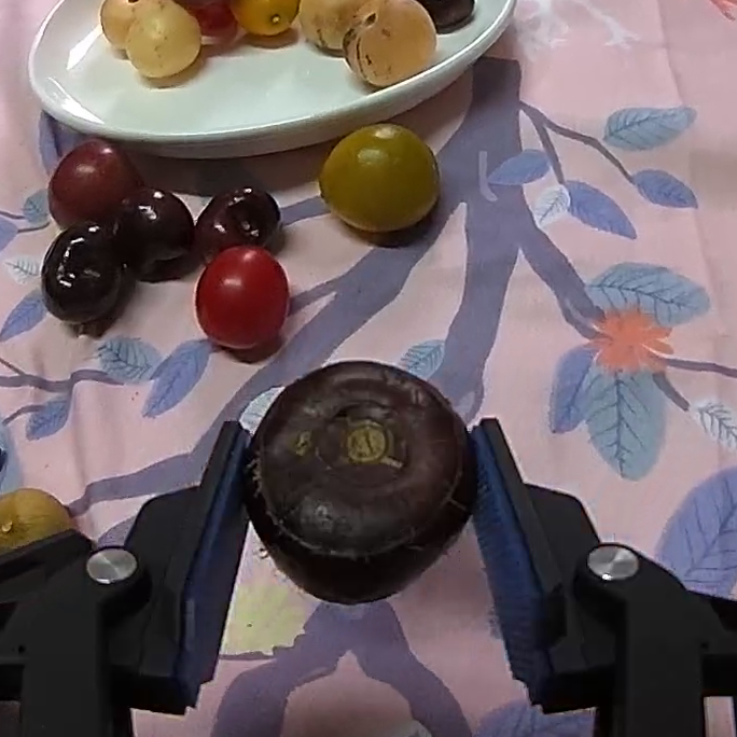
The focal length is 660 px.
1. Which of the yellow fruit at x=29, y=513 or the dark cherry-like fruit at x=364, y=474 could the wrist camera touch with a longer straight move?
The yellow fruit.
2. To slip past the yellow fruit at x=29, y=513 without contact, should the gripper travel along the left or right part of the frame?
Right.
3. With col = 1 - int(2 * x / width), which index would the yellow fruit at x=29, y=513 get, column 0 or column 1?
Column 1.
